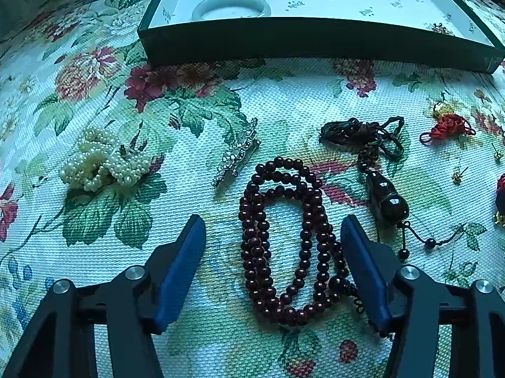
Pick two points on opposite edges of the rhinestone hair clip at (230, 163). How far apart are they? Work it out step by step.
Actual size ≈ 3.8 cm
Endpoints: (214, 187), (255, 129)
Size in the image = sqrt((255 - 214)^2 + (187 - 129)^2) = 71 px
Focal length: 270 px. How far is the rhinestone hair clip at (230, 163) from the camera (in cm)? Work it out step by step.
Distance from the camera = focal length * actual size / size in the image = 270 * 3.8 / 71 = 14.5 cm
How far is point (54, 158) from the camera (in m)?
0.140
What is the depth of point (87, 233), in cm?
11.8
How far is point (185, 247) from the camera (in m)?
0.092
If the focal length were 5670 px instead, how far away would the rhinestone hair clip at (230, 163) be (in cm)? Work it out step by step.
Distance from the camera = focal length * actual size / size in the image = 5670 * 3.8 / 71 = 303.5 cm
